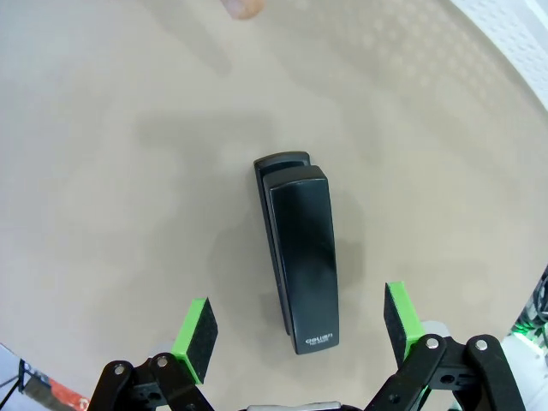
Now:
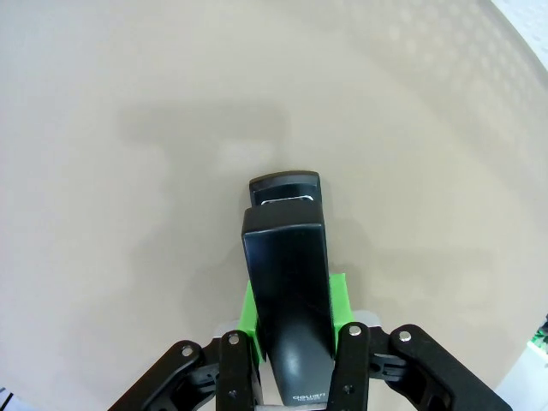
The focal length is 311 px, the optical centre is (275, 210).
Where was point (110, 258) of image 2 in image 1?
[134, 227]
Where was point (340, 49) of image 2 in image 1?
[323, 57]
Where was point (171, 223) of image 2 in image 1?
[187, 197]
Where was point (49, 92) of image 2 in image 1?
[86, 90]
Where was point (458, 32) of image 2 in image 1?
[426, 38]
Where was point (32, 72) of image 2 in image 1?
[71, 73]
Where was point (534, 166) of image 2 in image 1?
[504, 153]
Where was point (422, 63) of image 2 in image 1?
[393, 66]
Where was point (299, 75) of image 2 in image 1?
[290, 79]
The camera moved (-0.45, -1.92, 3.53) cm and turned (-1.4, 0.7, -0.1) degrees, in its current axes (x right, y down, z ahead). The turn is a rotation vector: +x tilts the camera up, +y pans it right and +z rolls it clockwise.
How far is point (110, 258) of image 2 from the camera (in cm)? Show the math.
In image 1: (134, 227)
Lens distortion: too large to triangulate
Depth ~ 14.6 cm
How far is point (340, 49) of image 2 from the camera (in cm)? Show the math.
In image 1: (323, 57)
Lens distortion: too large to triangulate
Depth ~ 13.7 cm
